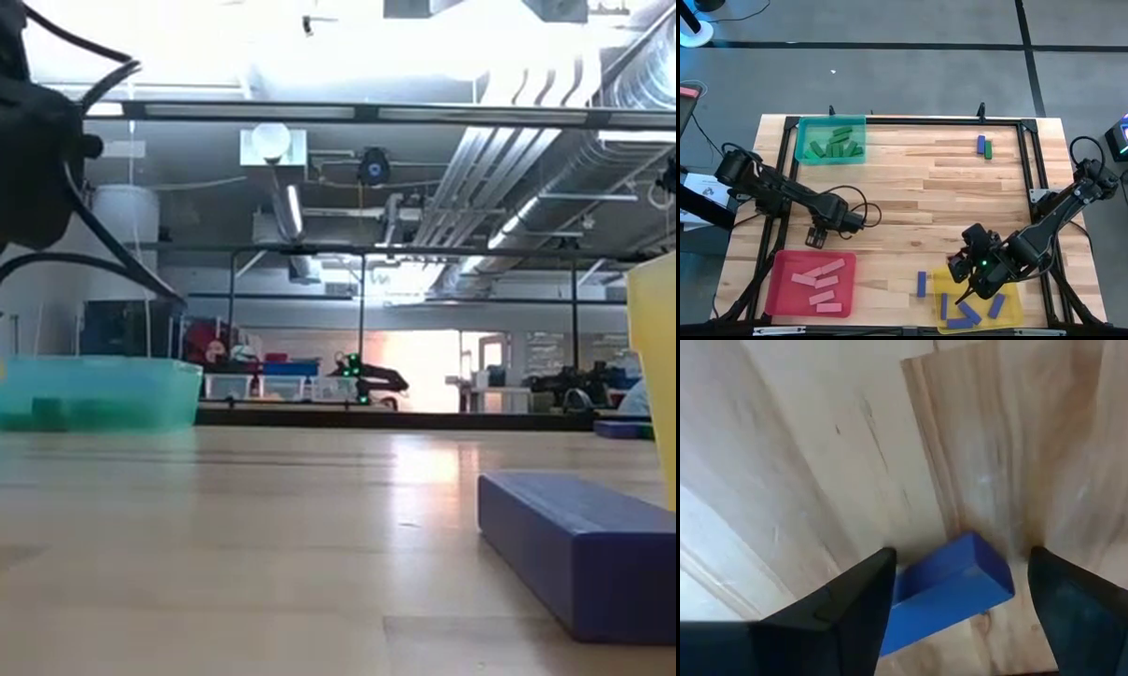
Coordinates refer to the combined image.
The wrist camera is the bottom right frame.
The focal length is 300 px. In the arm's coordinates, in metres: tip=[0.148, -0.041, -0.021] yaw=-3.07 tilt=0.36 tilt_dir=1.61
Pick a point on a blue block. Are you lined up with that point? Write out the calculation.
Blue block: pixel (948, 591)
Going straight down, the gripper lands at: (963, 563)
Offset right in the image ≈ -0.006 m
Offset up in the image ≈ 0.004 m
Image right, in the arm's axes = (cos(yaw), sin(yaw)) = (cos(-3.07), sin(-3.07)) = (-0.997, -0.072)
Image up, in the arm's axes = (-sin(yaw), cos(yaw)) = (0.072, -0.997)
Move = offset right × image right + offset up × image up = -0.006 × (-0.997, -0.072) + 0.004 × (0.072, -0.997) = (0.006, -0.004) m
Target = tip + move = (0.148, -0.041) + (0.006, -0.004) = (0.154, -0.045) m
Distance to move = √(0.006² + (-0.004)²) = 0.007 m
Lined up (within 0.02 m)? 0.007 < 0.02, so yes
